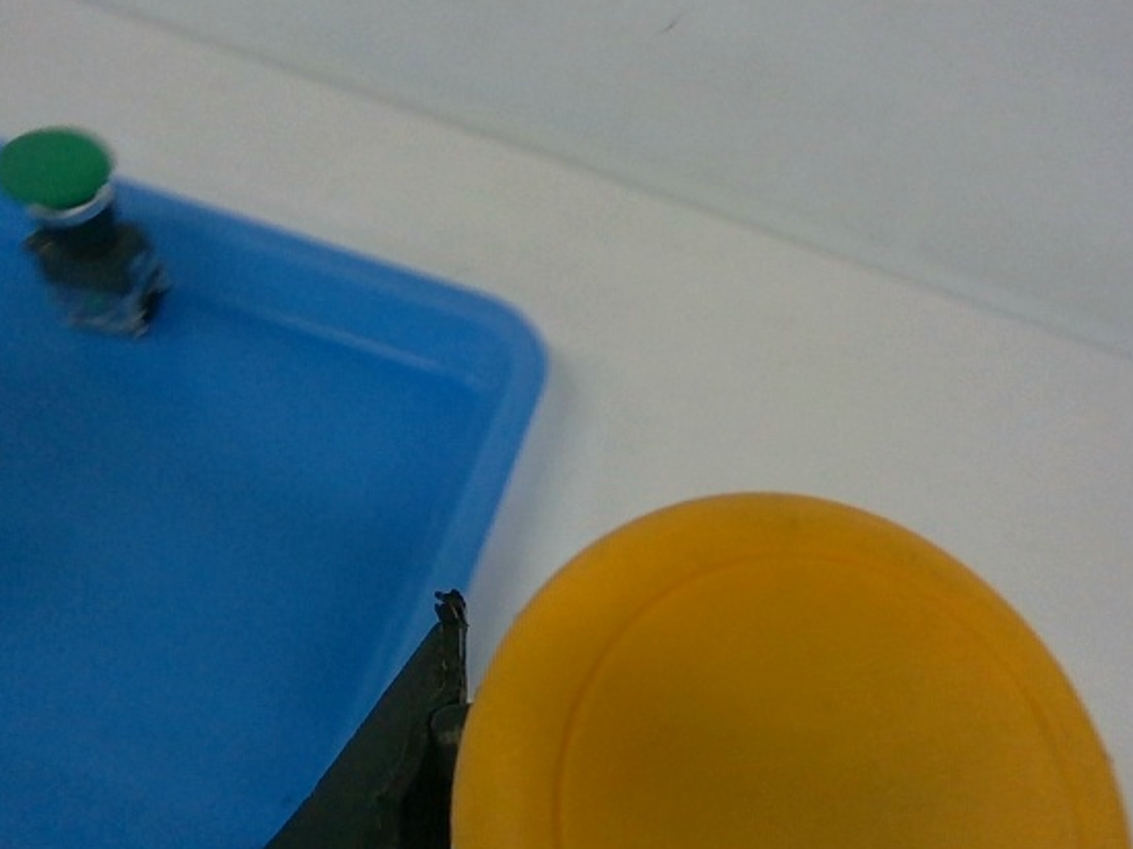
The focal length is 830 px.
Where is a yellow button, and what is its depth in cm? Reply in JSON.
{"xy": [796, 728], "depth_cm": 6.5}
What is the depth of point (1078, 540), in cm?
35.3
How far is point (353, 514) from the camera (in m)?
0.31
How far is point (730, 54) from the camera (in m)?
0.40
